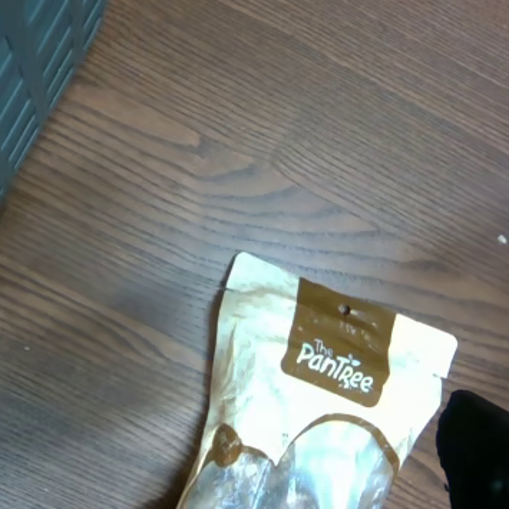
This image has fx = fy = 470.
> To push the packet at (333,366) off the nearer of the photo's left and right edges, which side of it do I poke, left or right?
left
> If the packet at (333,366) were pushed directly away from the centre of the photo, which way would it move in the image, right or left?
right
